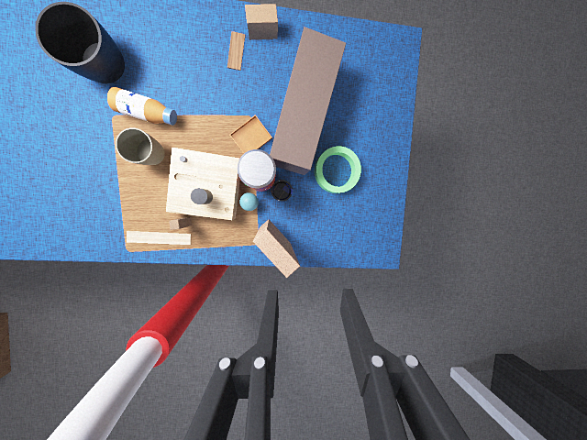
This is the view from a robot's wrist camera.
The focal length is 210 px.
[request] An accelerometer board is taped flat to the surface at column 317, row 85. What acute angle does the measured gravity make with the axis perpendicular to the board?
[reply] About 0°
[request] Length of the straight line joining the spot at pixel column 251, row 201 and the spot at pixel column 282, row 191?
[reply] About 3.1 in
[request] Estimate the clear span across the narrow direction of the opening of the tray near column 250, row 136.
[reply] About 2.2 in
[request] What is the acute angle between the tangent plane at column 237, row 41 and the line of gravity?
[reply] About 90°
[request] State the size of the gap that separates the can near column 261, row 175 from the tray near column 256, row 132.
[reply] About 0.7 in
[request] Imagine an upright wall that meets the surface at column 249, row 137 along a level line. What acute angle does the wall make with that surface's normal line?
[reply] About 0°
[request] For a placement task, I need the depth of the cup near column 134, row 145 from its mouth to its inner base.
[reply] About 2.0 in
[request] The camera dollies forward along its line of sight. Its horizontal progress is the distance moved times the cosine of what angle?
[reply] About 83°
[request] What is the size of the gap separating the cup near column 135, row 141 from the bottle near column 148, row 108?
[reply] About 1.1 in
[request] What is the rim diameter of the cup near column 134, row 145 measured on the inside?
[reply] About 2.3 in
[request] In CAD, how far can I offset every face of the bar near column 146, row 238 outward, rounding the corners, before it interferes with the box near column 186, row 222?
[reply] About 0.6 in
